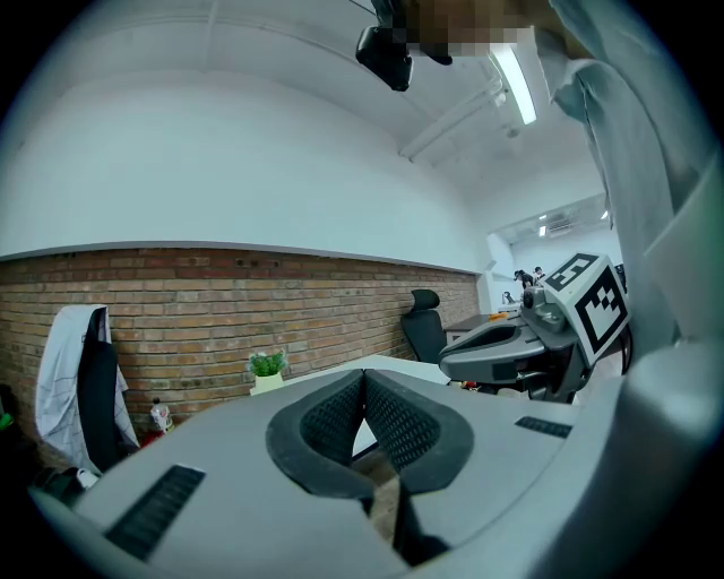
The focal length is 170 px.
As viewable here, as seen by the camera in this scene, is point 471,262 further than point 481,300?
No

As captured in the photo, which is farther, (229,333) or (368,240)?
(368,240)

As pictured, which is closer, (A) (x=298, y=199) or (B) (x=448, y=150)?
(A) (x=298, y=199)

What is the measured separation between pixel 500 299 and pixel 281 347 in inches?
202.06

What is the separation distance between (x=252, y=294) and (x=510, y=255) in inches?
271.51

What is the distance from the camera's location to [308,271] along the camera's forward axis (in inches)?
40.73

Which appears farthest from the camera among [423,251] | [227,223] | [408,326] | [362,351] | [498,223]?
[498,223]

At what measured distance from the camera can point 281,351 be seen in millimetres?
848

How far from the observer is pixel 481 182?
2.766 metres

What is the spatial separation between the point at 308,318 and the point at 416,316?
0.906m

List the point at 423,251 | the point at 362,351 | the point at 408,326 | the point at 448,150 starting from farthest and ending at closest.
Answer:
the point at 448,150
the point at 423,251
the point at 408,326
the point at 362,351

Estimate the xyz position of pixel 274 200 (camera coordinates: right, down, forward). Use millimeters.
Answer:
(-485, -482, 828)

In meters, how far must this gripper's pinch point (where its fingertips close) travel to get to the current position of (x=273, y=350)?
0.907

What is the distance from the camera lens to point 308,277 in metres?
1.028

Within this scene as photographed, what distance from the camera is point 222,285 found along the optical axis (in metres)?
0.735

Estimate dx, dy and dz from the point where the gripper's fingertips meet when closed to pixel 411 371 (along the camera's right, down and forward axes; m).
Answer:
(0.238, 0.367, 0.670)

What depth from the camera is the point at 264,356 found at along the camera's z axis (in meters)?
0.675

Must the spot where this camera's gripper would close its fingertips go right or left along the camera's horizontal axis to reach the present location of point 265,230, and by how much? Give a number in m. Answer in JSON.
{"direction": "left", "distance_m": 0.501}

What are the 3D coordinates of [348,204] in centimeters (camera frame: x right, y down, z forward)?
(-9.1, -59.3, 114.0)

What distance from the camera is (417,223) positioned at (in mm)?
1633

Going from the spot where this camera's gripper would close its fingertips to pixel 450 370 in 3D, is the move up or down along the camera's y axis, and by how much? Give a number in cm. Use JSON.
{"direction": "down", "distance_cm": 4.2}

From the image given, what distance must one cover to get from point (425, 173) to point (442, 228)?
928 mm

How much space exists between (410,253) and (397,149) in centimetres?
149.8

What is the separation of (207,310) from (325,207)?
35.04 inches

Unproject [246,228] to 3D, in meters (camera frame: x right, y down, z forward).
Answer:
(-0.570, -0.288, 0.724)

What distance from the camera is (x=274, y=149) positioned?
859 millimetres

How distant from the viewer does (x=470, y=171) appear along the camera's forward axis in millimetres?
2659
